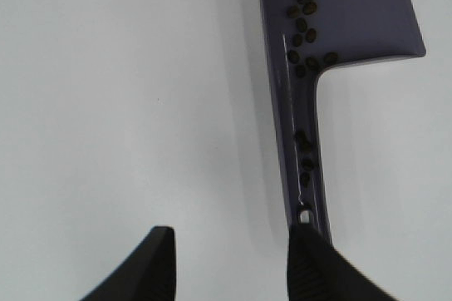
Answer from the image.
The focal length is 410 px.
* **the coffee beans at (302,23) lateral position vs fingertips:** right: 5.8cm
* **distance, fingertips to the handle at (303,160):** 20.6cm
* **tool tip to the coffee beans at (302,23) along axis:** 22.1cm
